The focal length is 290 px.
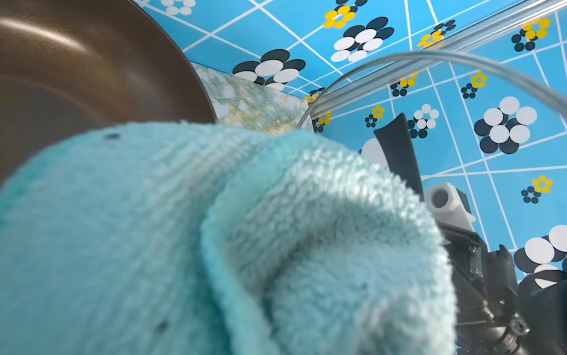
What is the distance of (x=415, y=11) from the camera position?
445 mm

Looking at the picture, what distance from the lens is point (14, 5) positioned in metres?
0.264

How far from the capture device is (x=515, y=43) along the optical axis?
0.507m

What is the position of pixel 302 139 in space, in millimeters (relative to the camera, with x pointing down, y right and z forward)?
(-9, 5, 67)

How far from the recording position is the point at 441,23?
50.0 cm

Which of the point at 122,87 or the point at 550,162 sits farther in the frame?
the point at 550,162

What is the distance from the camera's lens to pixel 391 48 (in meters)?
0.558

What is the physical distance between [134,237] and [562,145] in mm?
698

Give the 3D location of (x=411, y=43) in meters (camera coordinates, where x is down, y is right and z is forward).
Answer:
(-0.265, 0.270, 0.550)

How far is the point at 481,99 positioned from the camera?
21.70 inches

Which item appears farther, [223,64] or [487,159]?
[487,159]

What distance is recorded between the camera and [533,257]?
52.2 centimetres

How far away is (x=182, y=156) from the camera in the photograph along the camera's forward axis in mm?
65

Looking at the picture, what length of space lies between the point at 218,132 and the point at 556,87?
69.2 centimetres

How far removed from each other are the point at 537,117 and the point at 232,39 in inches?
23.02

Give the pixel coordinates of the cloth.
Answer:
(183, 268)

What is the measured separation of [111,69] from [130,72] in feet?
0.059

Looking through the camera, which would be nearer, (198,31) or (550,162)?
(198,31)
